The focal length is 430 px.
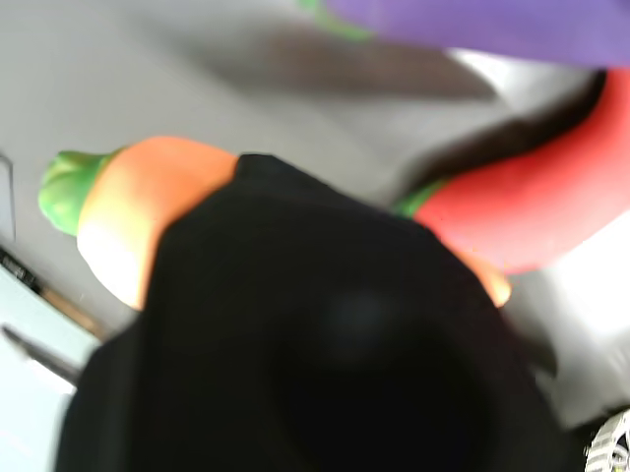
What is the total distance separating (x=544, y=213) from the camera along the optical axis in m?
0.114

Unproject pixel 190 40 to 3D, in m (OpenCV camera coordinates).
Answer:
(-0.043, -0.074, 0.140)

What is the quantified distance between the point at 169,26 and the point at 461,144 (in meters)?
0.116

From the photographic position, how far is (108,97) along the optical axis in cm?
17.3

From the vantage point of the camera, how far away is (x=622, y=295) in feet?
0.566

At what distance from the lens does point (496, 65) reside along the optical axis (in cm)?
11.2

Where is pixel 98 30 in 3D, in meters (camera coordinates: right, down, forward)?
(-0.088, -0.089, 0.144)

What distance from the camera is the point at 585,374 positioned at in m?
0.242

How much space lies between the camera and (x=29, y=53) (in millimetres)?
161

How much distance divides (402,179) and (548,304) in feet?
0.384

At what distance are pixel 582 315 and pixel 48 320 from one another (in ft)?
1.607

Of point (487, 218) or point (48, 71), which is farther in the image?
point (48, 71)

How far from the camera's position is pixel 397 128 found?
0.144 metres

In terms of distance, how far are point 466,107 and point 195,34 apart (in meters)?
0.099

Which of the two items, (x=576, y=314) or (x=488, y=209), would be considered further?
(x=576, y=314)

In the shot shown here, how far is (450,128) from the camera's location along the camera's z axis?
0.447 ft

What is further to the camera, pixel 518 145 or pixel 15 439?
pixel 15 439

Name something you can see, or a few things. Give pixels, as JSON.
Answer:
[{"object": "carrot", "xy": [138, 212]}]
